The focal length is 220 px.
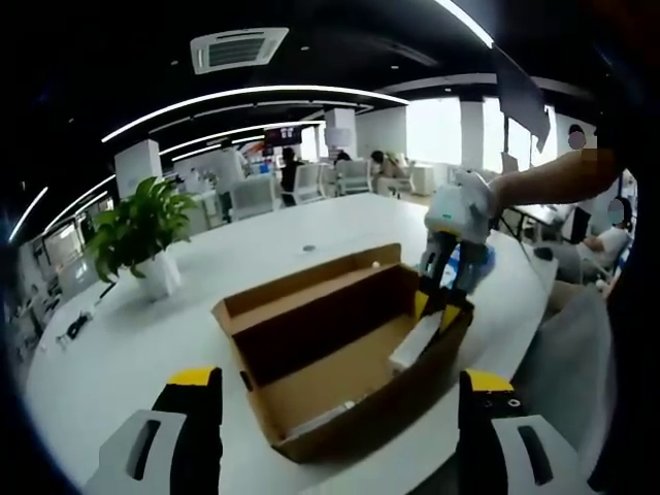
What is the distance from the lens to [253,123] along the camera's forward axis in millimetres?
5133

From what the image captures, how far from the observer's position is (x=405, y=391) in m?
0.23

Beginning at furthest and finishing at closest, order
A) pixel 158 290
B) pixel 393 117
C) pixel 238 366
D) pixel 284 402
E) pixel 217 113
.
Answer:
pixel 393 117
pixel 217 113
pixel 158 290
pixel 284 402
pixel 238 366

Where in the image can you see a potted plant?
(144, 232)

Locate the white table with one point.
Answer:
(113, 340)

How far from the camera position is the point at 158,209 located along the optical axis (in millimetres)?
417

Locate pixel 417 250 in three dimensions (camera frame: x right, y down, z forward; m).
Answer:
(0.222, -0.059, 0.609)

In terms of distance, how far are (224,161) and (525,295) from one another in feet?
9.74

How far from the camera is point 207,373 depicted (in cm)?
8.2

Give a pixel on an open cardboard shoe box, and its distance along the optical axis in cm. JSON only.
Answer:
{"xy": [356, 418], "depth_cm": 17.7}

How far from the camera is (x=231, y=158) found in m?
2.19

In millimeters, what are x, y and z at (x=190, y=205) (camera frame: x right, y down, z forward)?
(-473, -203, 541)

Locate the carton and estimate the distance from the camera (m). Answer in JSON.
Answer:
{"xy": [415, 342], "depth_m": 0.258}

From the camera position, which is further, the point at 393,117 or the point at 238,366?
the point at 393,117

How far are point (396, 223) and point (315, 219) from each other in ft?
1.14

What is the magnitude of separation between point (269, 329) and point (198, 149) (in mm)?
7422

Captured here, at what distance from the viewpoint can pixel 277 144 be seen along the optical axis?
2831 millimetres

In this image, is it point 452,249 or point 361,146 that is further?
point 361,146

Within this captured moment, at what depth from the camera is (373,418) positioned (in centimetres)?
21.4

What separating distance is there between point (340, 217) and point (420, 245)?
40.8cm

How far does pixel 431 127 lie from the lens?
3.98 meters
